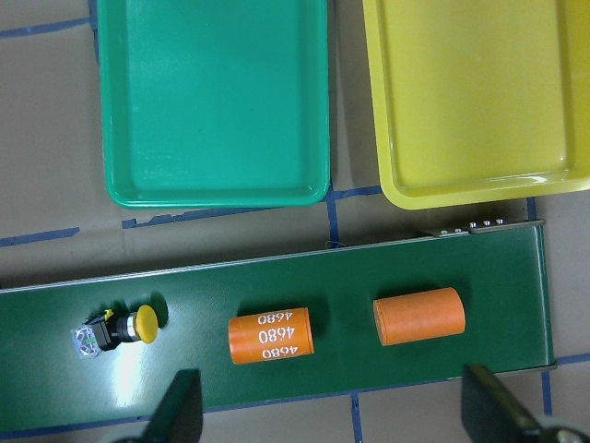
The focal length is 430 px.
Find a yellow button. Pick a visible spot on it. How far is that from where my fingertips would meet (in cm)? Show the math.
Where the fingertips would meet: pixel (328, 376), depth ≈ 16.0 cm
Yellow button: pixel (146, 320), depth ≈ 44.1 cm
Ahead = object depth - fingertip depth = 44.1 - 16.0 = 28.1 cm
Right of the fingertips ≈ -16.7 cm
Down from the fingertips ≈ 4.4 cm
Total distance = √(ahead² + right² + down²) = √(28.1² + (-16.7)² + 4.4²) = 33.0 cm
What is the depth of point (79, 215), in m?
0.51
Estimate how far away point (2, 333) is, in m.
0.45
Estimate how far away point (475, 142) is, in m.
0.50
